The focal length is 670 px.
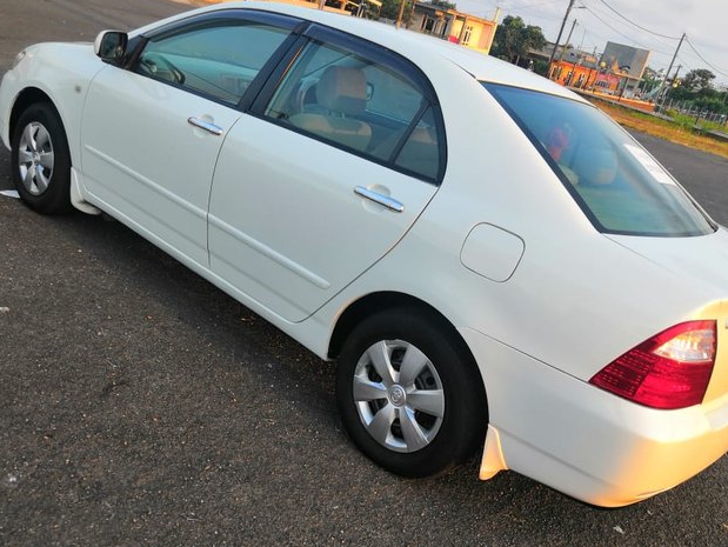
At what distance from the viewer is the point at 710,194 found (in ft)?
46.1

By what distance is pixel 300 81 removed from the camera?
3.22 metres

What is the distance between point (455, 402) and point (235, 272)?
1.35 m

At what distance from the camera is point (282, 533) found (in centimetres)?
235

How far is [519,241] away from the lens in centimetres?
239

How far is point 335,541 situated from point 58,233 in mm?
2955

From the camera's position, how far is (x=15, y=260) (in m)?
3.83

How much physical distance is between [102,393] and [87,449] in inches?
15.2

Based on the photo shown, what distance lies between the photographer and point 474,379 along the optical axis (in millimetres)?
2477

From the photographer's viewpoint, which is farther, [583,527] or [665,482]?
[583,527]

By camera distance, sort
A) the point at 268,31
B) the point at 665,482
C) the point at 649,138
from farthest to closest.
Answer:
the point at 649,138 > the point at 268,31 > the point at 665,482

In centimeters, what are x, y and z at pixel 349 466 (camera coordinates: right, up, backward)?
(-6, -81, -280)

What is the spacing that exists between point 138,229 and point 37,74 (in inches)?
55.0

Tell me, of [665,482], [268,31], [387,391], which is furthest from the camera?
[268,31]

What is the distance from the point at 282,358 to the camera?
11.6ft

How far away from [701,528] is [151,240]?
3103mm

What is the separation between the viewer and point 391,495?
8.79 ft

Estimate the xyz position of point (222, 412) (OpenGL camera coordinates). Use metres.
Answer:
(-0.62, -0.61, -2.94)

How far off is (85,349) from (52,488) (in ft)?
3.13

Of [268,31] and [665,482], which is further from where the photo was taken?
[268,31]

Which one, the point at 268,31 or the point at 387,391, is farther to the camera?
the point at 268,31

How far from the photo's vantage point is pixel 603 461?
2.22 m

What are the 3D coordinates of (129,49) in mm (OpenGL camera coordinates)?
(-1350, 1288, -3925)
